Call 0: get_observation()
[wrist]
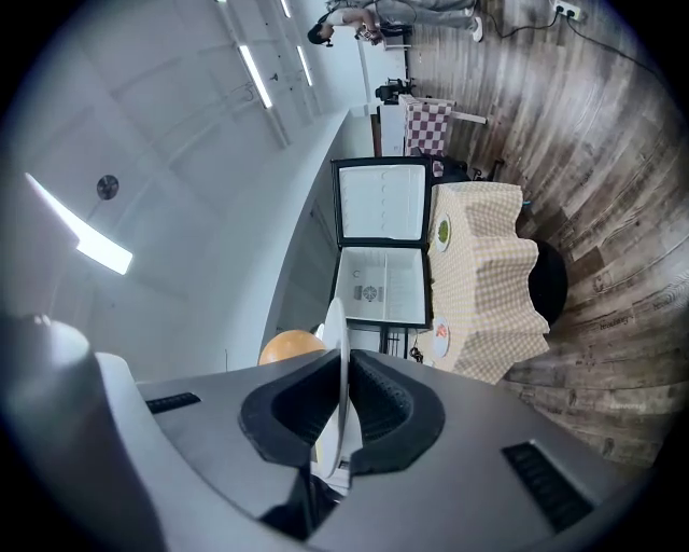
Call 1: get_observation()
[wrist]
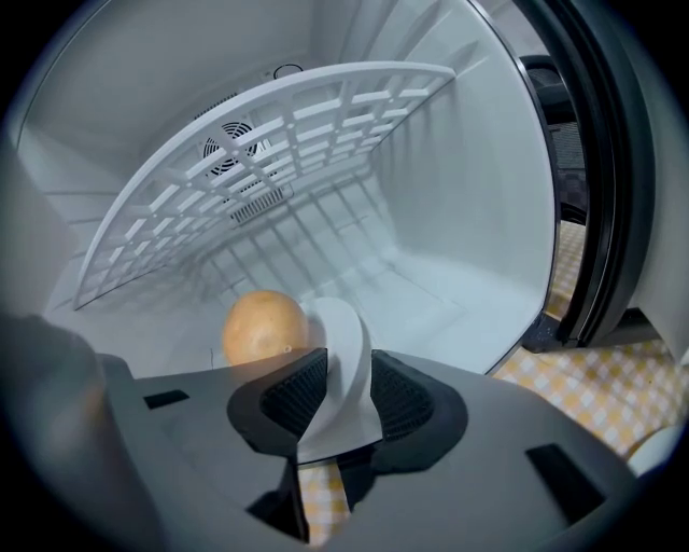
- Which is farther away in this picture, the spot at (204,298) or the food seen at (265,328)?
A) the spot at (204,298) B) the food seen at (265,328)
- A
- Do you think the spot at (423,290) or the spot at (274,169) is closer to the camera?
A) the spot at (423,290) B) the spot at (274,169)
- B
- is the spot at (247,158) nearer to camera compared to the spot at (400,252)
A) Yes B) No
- A
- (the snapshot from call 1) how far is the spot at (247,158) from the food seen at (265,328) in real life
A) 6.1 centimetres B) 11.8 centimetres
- B
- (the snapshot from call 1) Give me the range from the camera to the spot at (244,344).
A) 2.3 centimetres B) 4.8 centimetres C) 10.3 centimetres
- C
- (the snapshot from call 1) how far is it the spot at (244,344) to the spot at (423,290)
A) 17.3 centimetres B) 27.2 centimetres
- A
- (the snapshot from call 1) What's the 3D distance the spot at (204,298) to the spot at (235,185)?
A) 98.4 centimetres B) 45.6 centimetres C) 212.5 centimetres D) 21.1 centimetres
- D
